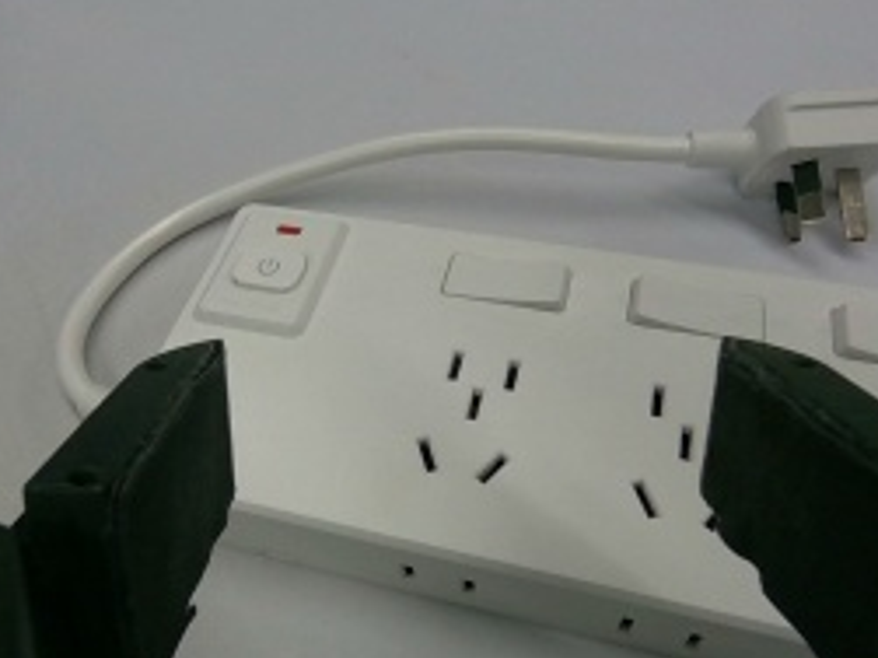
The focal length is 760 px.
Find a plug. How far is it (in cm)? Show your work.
Location: (820, 138)
Edge pixels: (797, 92), (797, 239)
Apparent size = 239 - 92 = 147 px
Physical size ≈ 4.1 cm
Distance from the camera = focal length * physical size / apparent size = 760 * 4.1 / 147 = 21.2 cm
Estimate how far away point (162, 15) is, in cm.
32.5
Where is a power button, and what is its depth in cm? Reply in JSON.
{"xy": [267, 271], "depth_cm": 19.0}
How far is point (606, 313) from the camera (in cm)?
17.7
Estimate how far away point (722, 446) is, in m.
0.094
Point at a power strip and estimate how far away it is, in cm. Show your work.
Location: (473, 372)
Edge pixels: (627, 642), (681, 264)
Apparent size = sqrt((681 - 627)^2 + (642 - 264)^2) = 382 px
Physical size ≈ 8.8 cm
Distance from the camera = focal length * physical size / apparent size = 760 * 8.8 / 382 = 17.5 cm
